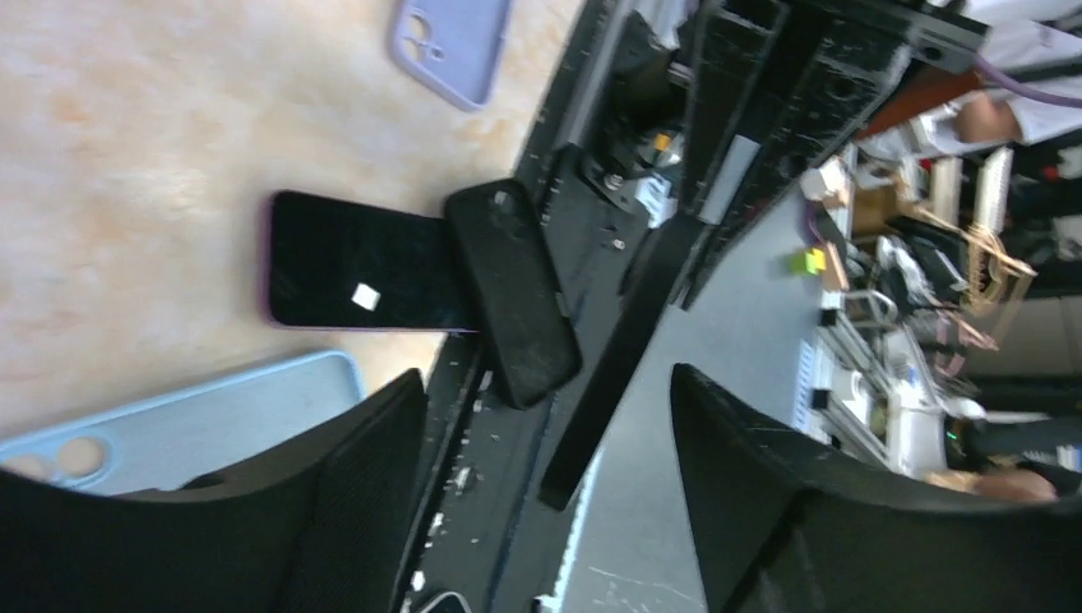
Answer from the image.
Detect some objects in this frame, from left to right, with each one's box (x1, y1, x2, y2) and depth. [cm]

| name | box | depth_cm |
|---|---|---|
| black smartphone | [265, 192, 477, 332] | 29.2 |
| lavender phone case | [389, 0, 513, 111] | 37.1 |
| black phone case | [444, 180, 581, 409] | 37.2 |

